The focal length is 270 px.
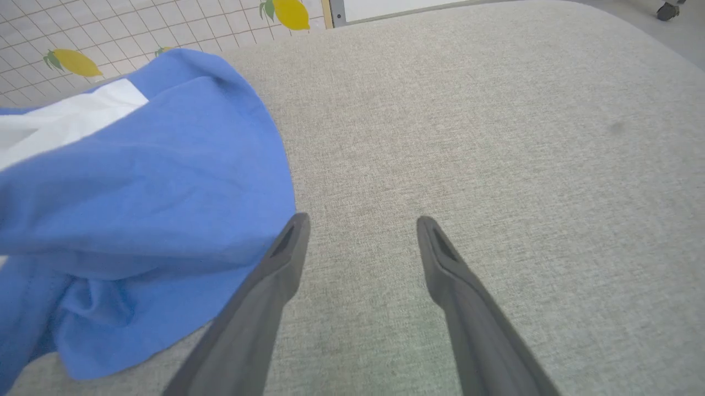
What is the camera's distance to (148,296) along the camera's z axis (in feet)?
0.42

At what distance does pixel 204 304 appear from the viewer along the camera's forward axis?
0.13 metres

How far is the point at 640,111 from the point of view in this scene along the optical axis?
0.621ft

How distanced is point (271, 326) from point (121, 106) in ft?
0.70

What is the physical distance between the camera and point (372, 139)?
0.601ft

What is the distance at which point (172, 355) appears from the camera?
122mm

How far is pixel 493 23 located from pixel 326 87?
19.1 cm

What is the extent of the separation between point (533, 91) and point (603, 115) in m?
0.05

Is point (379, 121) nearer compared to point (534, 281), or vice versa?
point (534, 281)

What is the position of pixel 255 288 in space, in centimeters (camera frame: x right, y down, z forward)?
(-2.5, 2.4, 7.1)

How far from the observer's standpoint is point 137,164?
12.2cm

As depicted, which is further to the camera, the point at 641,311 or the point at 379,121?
the point at 379,121

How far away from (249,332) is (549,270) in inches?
5.48

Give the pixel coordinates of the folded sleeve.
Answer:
[142, 181]

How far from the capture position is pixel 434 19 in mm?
282

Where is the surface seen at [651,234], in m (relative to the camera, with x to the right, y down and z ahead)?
(0.160, 0.020, 0.139)

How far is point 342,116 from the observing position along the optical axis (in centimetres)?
19.9

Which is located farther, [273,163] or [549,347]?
[273,163]
